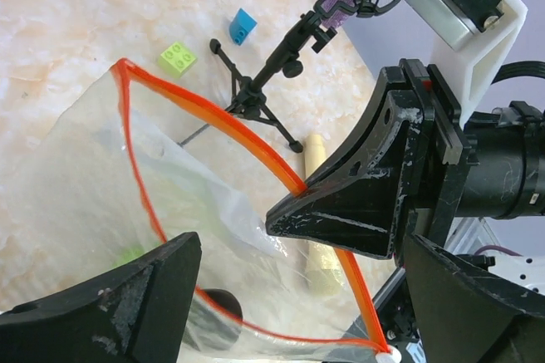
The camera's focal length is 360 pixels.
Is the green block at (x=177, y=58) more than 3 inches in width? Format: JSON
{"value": false}
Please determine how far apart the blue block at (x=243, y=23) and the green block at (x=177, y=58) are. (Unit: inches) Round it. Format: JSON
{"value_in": 5}
